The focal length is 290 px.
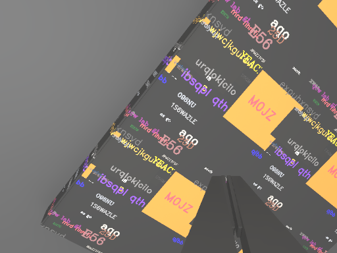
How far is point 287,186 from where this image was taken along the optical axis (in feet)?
0.582

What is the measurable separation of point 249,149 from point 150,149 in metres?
0.056

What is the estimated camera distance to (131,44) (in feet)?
0.504

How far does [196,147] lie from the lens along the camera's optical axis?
16.0cm

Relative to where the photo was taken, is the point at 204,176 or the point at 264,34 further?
the point at 204,176

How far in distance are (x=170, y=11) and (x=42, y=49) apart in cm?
6.7

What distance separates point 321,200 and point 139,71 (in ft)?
0.453

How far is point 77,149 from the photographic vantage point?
0.168m

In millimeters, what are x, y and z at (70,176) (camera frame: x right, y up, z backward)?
(-58, -30, -173)

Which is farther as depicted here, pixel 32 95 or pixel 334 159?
pixel 334 159

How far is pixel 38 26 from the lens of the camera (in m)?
0.144

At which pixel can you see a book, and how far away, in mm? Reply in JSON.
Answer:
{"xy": [218, 122], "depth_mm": 157}

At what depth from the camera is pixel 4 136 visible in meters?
0.160

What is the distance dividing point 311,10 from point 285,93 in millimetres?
42

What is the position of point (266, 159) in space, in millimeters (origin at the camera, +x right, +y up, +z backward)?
(56, -19, -169)

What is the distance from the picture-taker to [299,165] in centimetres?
17.4

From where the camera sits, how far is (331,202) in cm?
18.6
